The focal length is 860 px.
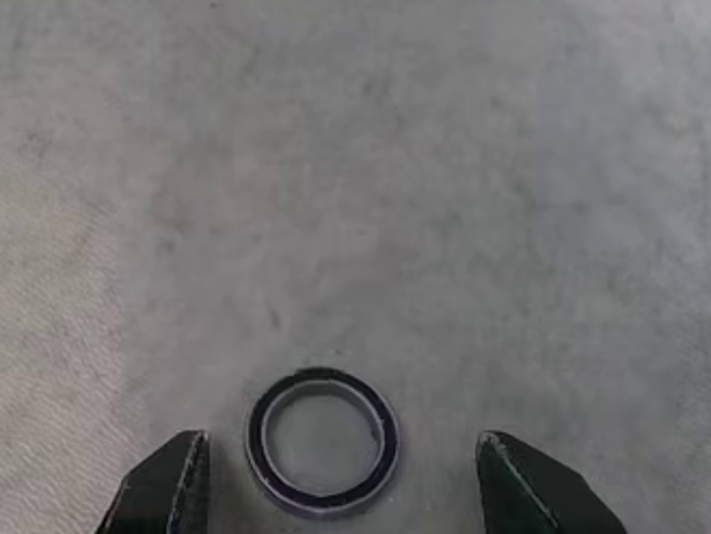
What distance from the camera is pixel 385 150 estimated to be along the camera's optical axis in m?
0.138

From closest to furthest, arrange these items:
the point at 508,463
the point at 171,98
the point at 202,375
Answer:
the point at 508,463
the point at 202,375
the point at 171,98

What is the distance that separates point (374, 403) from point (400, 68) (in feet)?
0.206

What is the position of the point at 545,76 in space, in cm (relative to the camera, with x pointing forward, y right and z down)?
(15.0, 3.1, -3.2)

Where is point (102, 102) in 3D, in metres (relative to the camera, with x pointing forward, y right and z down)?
(0.138, -0.041, -0.027)

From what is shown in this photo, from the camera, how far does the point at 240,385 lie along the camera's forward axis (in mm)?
112

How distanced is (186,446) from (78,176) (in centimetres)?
5.7

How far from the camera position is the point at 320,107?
5.59 inches

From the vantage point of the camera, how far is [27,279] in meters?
0.118

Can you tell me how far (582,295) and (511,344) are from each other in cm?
1.4

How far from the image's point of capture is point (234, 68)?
0.145 meters

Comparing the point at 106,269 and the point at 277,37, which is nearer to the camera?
the point at 106,269

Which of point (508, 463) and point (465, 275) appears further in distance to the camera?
point (465, 275)

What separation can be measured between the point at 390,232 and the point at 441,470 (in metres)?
0.037

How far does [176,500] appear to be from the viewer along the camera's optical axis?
0.078m

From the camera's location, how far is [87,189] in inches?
5.04

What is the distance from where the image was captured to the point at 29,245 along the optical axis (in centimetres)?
12.1
